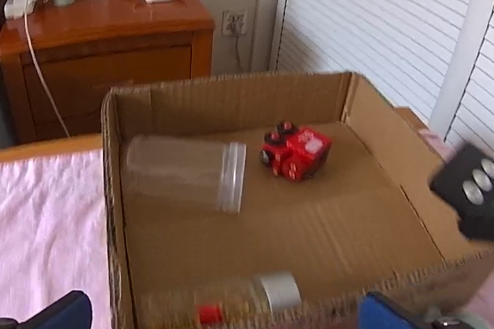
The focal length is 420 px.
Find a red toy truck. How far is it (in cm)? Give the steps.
Pixel: (294, 151)
Edge pixels: (264, 141), (324, 163)
Size in pixels = sqrt((324 - 264)**2 + (163 - 141)**2) = 64 px
Physical size ~ 5.7 cm
Depth = focal length * physical size / size in pixels = 420 * 5.7 / 64 = 37.4 cm
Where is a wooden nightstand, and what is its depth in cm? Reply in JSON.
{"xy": [91, 47], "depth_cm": 81.4}
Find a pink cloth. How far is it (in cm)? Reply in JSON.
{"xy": [16, 238], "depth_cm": 31.8}
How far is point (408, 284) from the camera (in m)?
0.215
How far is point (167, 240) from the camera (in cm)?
30.9
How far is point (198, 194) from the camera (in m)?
0.321
